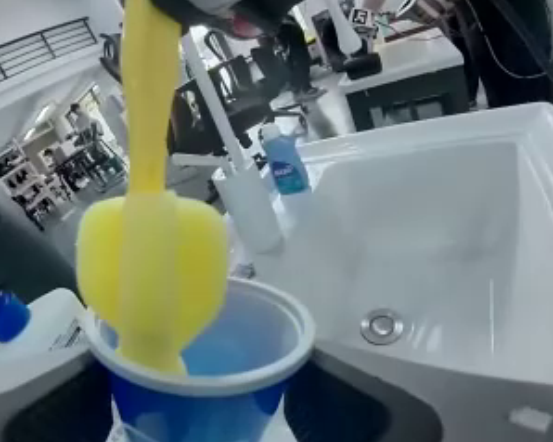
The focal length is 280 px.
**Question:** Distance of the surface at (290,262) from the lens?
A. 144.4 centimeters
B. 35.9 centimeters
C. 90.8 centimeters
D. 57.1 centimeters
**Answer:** B.

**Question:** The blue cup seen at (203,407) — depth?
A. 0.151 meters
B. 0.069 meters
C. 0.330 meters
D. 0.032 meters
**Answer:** B.

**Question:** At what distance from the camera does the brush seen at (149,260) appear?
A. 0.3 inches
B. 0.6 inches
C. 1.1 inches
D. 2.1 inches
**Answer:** D.

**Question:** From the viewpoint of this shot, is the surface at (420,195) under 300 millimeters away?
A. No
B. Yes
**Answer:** A.

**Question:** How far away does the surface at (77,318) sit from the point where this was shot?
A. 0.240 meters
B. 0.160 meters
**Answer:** B.

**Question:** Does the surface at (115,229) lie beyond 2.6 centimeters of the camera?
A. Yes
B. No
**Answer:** A.

